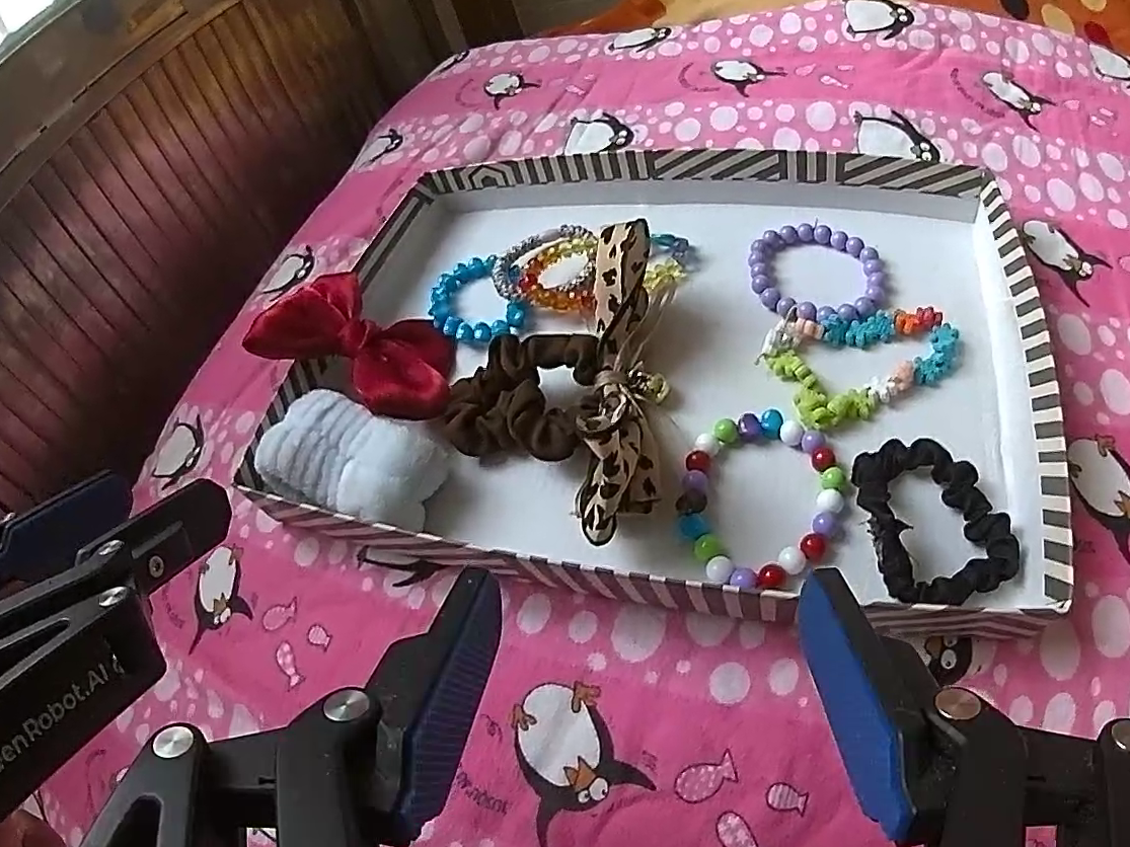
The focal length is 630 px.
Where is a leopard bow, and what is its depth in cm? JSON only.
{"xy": [620, 483], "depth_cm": 20.8}
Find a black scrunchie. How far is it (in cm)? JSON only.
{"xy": [879, 470], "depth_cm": 21.3}
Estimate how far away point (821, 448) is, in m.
0.229
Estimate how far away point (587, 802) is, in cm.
17.8
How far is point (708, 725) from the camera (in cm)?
18.7
